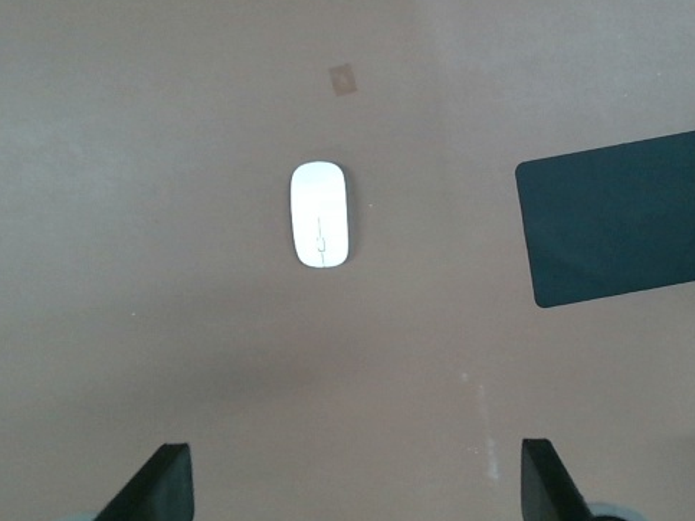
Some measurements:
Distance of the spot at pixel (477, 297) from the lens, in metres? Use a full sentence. The z-distance from the camera to the spot at pixel (477, 297) is 0.610 metres.
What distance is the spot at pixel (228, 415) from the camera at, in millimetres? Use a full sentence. The estimated depth of the spot at pixel (228, 415) from the camera is 657 millimetres.
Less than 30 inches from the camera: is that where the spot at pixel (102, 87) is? Yes
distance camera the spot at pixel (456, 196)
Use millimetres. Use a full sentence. The distance between the lens and the spot at pixel (456, 196) is 595 millimetres.
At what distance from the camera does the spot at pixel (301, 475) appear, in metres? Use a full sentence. The spot at pixel (301, 475) appears at a camera distance of 0.662 metres.
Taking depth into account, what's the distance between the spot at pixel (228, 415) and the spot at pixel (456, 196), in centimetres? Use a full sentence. The spot at pixel (228, 415) and the spot at pixel (456, 196) sit about 35.9 centimetres from each other.
